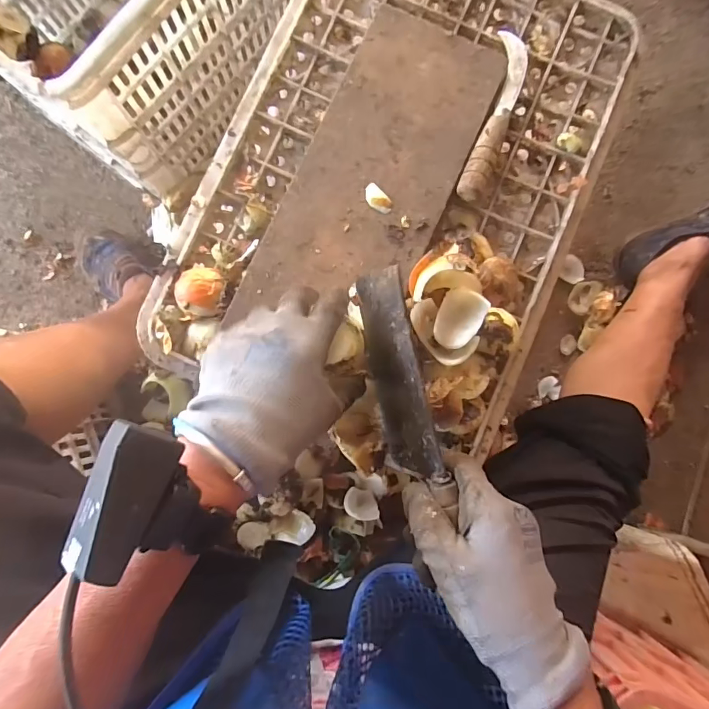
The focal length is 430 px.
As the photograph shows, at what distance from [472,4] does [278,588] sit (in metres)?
0.570

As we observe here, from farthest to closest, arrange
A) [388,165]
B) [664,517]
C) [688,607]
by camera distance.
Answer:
1. [664,517]
2. [688,607]
3. [388,165]

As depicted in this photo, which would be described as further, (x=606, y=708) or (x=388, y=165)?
(x=388, y=165)

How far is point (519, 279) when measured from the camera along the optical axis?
1.277 feet

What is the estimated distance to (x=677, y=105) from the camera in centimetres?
72.3

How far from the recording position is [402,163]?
1.281ft

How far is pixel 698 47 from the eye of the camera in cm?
72.3

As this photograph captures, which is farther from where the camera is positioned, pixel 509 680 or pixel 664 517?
pixel 664 517

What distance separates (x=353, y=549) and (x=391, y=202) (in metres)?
0.456

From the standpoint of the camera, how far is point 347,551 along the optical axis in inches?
23.25

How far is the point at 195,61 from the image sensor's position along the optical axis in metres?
0.518

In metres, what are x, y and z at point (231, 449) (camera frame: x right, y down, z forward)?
(-0.072, 0.055, 0.250)

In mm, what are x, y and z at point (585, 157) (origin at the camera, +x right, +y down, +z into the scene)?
(221, -188, 409)

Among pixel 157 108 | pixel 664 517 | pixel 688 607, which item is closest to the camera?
pixel 157 108

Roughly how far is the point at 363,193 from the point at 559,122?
21.4 centimetres

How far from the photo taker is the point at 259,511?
58.0cm

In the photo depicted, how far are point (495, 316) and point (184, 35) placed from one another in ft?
1.524

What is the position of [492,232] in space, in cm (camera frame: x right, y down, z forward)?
(12.9, -11.4, 39.9)

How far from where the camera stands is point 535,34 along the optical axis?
42.3cm

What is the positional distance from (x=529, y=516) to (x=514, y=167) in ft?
1.061

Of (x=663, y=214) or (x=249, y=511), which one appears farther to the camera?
(x=663, y=214)

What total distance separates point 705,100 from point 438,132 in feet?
2.162

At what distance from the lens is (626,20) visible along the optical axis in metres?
0.418
